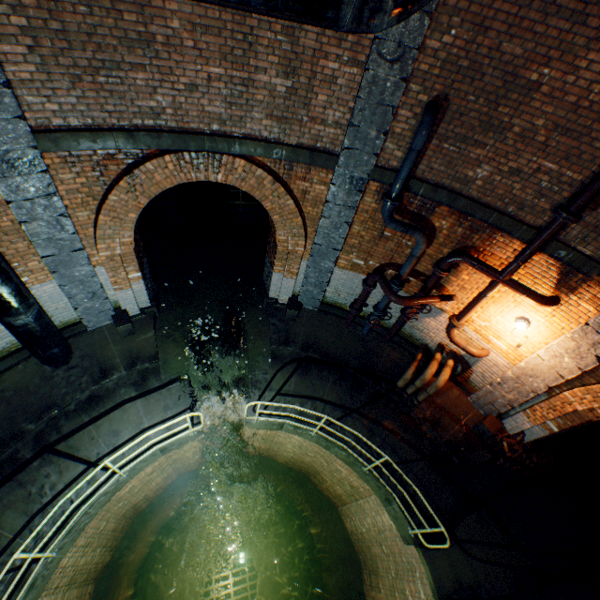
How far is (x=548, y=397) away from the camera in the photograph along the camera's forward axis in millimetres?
6508

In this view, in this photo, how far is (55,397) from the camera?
6523 millimetres

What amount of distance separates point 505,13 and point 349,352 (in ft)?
23.7

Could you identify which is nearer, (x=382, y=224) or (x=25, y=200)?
(x=25, y=200)

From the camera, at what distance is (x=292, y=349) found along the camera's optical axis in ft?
27.7

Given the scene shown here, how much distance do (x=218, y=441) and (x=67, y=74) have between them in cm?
901

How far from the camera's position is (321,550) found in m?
13.7

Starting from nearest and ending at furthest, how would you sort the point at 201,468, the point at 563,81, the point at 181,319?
the point at 563,81
the point at 181,319
the point at 201,468

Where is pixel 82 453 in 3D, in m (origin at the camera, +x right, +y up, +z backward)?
(-4.43, -3.12, -6.10)

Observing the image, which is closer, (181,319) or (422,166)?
(422,166)

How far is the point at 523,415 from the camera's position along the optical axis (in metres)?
7.05

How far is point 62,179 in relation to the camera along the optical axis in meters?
4.93

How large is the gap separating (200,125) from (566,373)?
835 cm

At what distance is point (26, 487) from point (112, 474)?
1416 millimetres

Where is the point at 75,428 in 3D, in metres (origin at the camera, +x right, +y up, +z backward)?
(-4.74, -2.72, -6.34)

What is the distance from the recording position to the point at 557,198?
500cm

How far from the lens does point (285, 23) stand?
4.31 metres

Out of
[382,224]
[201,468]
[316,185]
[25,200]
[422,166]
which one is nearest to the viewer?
[25,200]

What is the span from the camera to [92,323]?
283 inches

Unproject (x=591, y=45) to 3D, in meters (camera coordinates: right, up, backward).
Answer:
(3.77, 3.30, -3.88)

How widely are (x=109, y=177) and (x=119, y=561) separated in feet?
38.5

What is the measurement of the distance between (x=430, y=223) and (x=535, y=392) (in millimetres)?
4372

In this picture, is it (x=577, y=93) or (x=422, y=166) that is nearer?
(x=577, y=93)
